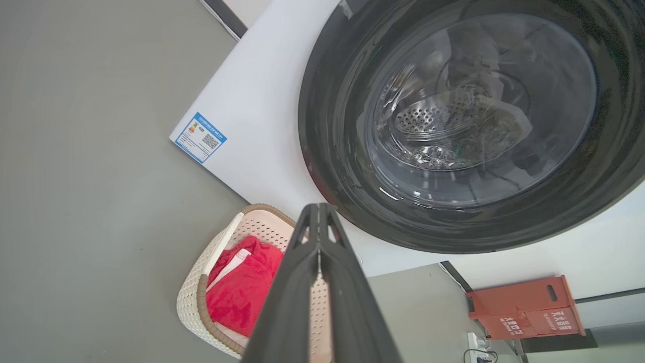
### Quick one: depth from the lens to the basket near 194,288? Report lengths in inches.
Its depth is about 13.9 inches.

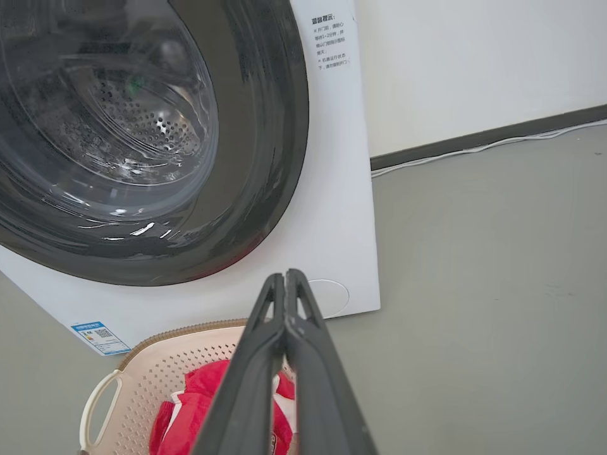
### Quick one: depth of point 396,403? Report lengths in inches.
Its depth is about 19.4 inches.

